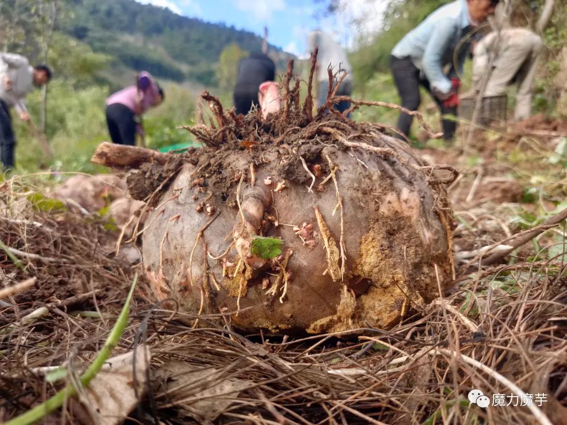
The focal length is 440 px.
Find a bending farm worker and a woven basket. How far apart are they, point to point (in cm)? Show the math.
Bending farm worker: pixel (508, 65), depth ~ 404.7 cm
Woven basket: pixel (486, 109), depth ~ 422.1 cm
Difference in the image plane ~ 38.6 cm
Depth difference = 422.1 - 404.7 = 17.4 cm
Total distance = sqrt(difference in the image plane**2 + depth difference**2) = sqrt(38.6**2 + 17.4**2) = 42.3 cm
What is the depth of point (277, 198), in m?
1.60
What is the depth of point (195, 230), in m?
1.61
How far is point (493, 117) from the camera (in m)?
4.20
